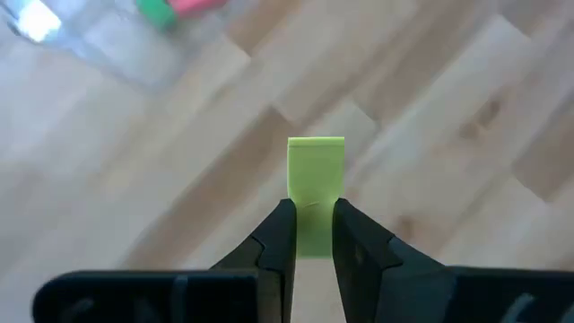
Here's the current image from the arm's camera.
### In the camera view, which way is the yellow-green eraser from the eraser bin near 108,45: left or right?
right

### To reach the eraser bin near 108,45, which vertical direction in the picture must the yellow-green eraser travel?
up

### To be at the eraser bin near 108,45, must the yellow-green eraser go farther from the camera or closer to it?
farther

